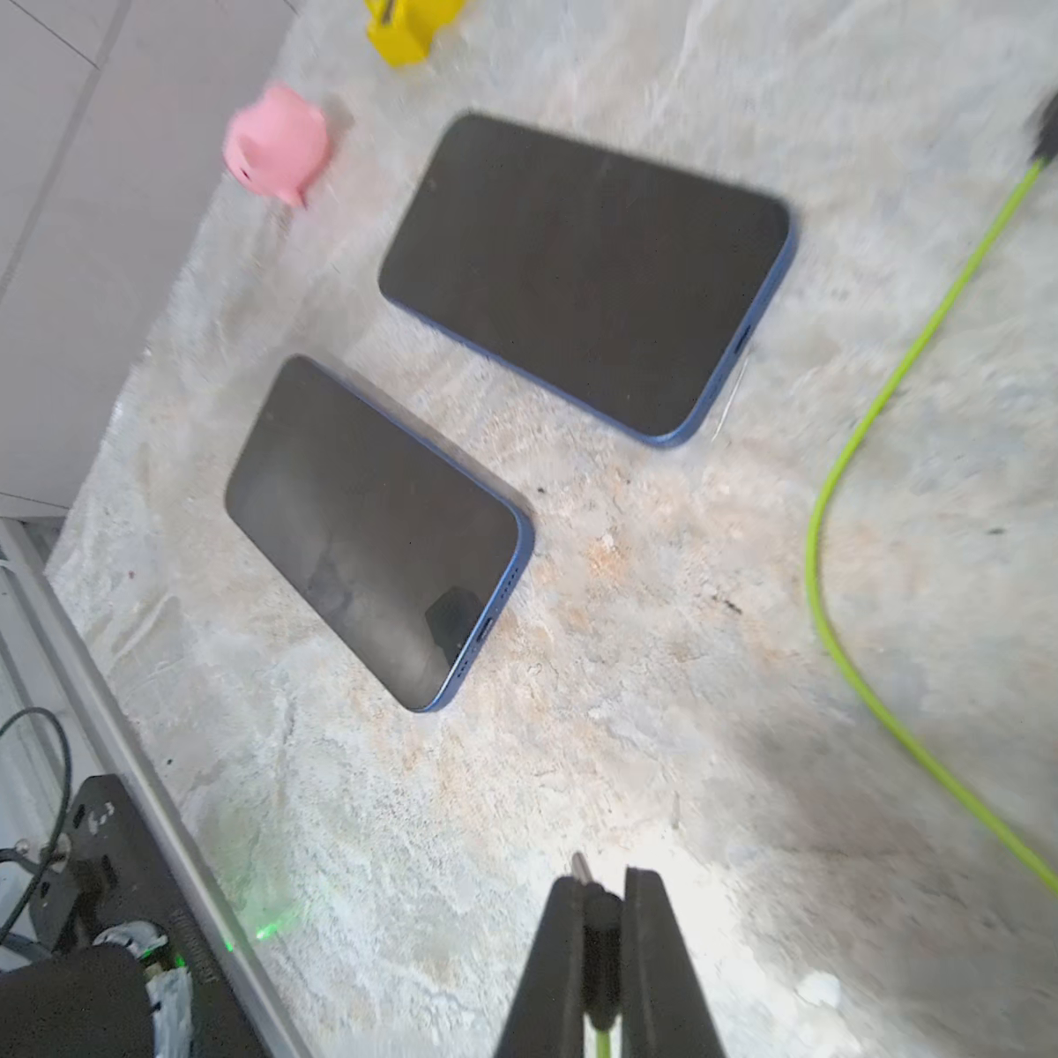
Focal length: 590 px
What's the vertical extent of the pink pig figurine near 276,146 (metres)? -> 0.032
